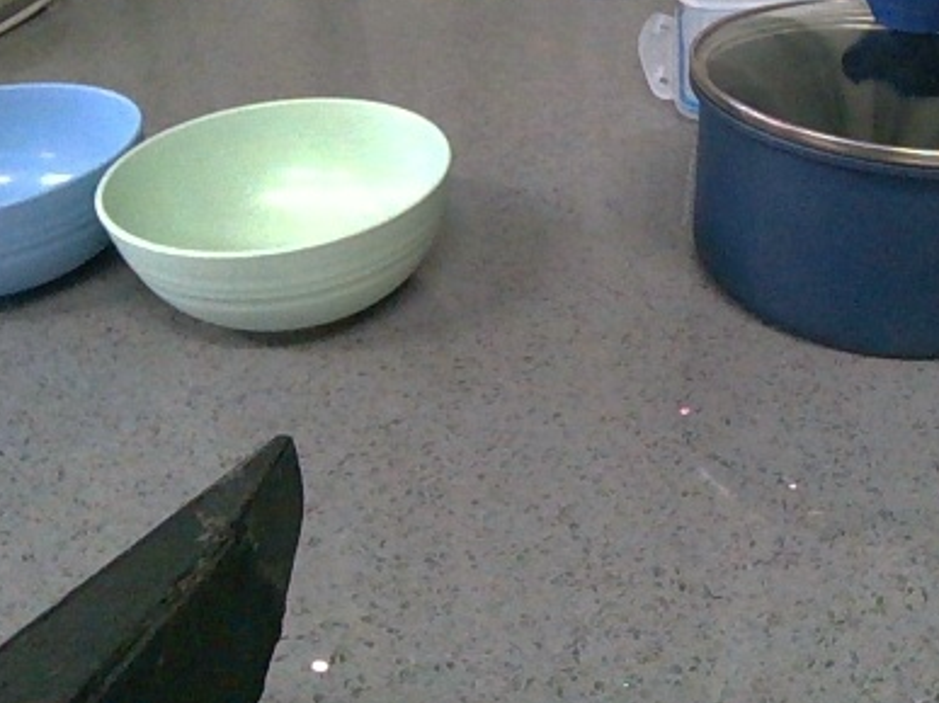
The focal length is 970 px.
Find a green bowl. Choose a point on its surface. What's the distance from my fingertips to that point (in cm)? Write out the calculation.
Where the fingertips would meet: at (679, 463), depth ≈ 10.0 cm
Green bowl: at (270, 216), depth ≈ 44.2 cm
Ahead = object depth - fingertip depth = 44.2 - 10.0 = 34.2 cm
Right of the fingertips ≈ -16.0 cm
Down from the fingertips ≈ -3.6 cm
Straight-line distance = sqrt(ahead^2 + right^2 + down^2) = sqrt(34.2^2 + (-16.0)^2 + (-3.6)^2) = 37.9 cm
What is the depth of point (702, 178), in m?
0.406
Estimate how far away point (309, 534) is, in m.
0.297
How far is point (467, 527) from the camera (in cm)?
30.0
